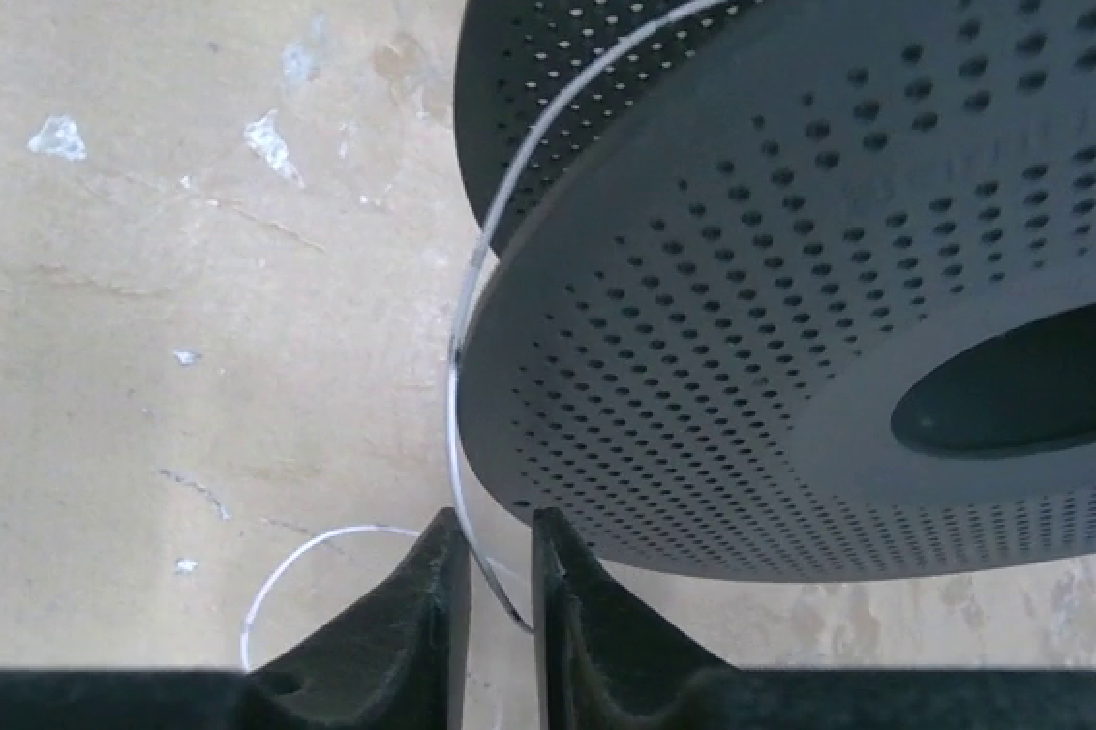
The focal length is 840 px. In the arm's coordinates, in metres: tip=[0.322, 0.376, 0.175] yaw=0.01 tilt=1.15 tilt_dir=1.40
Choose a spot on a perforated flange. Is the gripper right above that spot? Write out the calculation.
Perforated flange: at (969, 148)
Where the gripper would land: (334, 573)
Offset right in the image ≈ 0.017 m
Offset up in the image ≈ 0.030 m
Image right, in the arm's axes = (cos(yaw), sin(yaw)) = (cos(0.01), sin(0.01)) = (1.000, 0.010)
Image up, in the arm's axes = (-sin(yaw), cos(yaw)) = (-0.010, 1.000)
Move = offset right * image right + offset up * image up = 0.017 * (1.000, 0.010) + 0.030 * (-0.010, 1.000) = (0.017, 0.030) m
Target = tip + move = (0.322, 0.376) + (0.017, 0.030) = (0.339, 0.406) m
Distance to move = sqrt(0.017^2 + 0.030^2) = 0.034 m
Lined up (within 0.02 m)? 0.034 >= 0.02, so no
